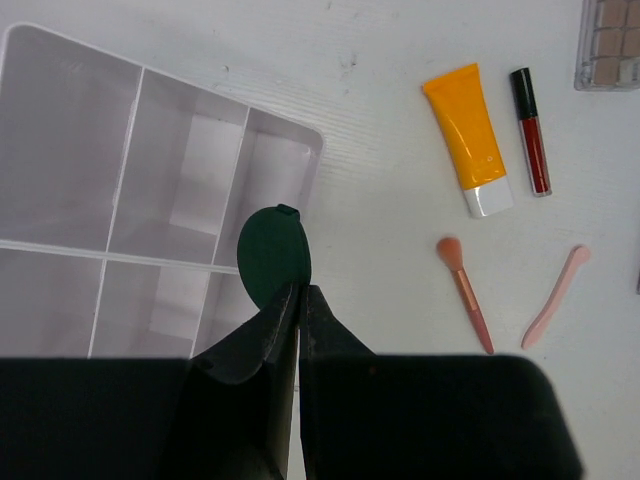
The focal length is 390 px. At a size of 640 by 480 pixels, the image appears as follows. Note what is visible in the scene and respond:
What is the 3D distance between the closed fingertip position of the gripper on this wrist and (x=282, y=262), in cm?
1.3

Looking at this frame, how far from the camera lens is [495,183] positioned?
30.5 centimetres

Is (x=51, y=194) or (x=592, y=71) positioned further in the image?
(x=592, y=71)

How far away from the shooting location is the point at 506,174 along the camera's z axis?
30.6cm

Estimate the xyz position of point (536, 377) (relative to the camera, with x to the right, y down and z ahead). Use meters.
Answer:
(0.020, 0.012, 0.035)

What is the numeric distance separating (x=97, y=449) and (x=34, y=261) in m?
0.226

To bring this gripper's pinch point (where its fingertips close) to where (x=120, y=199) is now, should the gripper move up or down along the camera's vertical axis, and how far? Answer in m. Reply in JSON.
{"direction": "up", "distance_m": 0.040}

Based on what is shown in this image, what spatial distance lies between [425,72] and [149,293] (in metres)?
0.273

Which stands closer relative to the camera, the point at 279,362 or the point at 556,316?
the point at 279,362

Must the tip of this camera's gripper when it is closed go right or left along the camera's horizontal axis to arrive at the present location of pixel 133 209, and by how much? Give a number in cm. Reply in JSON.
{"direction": "left", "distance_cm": 9.6}

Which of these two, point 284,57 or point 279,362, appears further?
point 284,57

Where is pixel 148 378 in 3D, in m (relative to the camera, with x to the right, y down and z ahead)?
(-0.014, 0.011, 0.033)

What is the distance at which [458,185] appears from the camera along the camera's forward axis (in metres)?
0.321

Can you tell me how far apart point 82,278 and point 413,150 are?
0.874ft

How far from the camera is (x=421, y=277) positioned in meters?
0.334

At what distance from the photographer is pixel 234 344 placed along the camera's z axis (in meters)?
0.086

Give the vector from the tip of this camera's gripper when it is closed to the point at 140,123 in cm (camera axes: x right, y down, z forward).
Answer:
(-8.3, -7.8, 4.5)

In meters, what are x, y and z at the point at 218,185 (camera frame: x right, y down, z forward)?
(-0.075, -0.047, 0.300)

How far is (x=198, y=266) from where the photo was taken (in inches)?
8.62

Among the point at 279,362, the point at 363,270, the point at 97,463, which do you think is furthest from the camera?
the point at 363,270

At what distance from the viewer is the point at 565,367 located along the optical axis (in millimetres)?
363

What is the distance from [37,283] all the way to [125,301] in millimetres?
48

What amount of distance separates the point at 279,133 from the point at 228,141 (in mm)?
42

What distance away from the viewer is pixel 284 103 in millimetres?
297

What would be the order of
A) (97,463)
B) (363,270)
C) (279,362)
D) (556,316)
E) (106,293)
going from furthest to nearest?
1. (556,316)
2. (363,270)
3. (106,293)
4. (279,362)
5. (97,463)

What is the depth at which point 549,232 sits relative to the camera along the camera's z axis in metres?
0.336

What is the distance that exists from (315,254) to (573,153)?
23.2 centimetres
